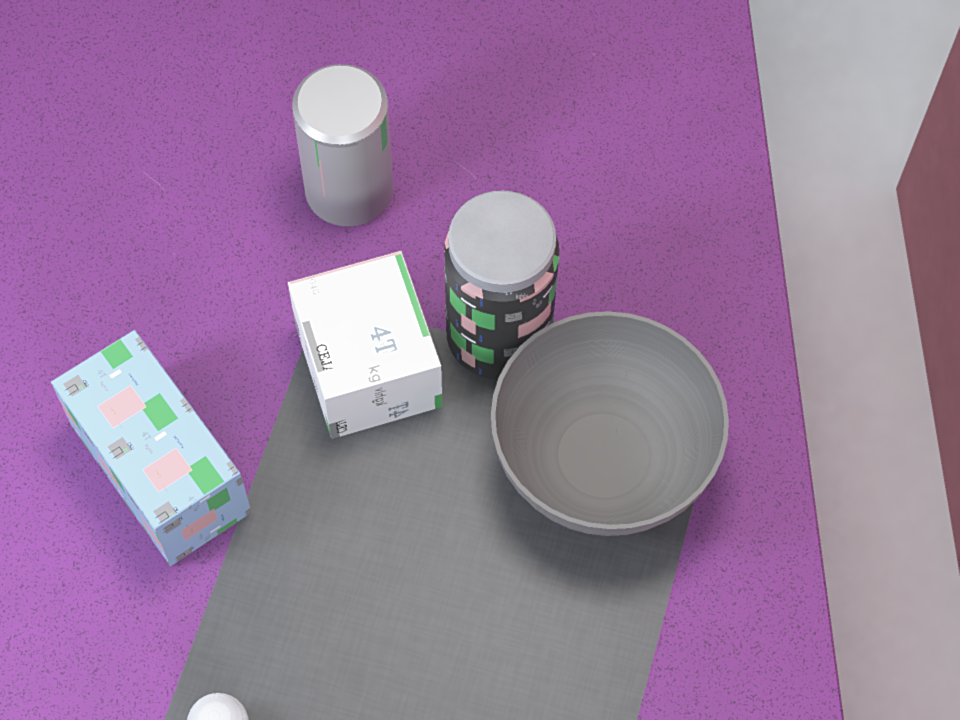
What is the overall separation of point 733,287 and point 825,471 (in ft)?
2.125

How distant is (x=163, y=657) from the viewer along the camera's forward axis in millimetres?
1267

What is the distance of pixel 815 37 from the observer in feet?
7.308

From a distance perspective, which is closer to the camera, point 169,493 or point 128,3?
point 169,493

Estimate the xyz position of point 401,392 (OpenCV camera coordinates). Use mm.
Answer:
(-54, 22, 1303)

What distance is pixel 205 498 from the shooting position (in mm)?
1242

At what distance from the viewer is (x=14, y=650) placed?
126.8 cm

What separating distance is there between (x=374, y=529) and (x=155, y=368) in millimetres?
186

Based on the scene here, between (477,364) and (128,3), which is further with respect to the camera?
(128,3)

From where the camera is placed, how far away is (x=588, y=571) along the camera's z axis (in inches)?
50.94

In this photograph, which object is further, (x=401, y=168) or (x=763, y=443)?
(x=401, y=168)

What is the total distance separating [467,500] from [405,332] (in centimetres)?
12.5

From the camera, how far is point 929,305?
6.612 feet

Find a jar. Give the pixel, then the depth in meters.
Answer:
(498, 278), 1.225 meters

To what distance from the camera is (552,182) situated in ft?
4.684

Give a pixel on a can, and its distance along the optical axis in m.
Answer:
(344,144), 1.304 m

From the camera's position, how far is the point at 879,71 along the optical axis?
86.90 inches

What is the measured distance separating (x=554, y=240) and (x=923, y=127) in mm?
895

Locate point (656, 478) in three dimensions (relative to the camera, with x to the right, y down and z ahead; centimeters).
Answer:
(12.2, 8.2, 131.7)
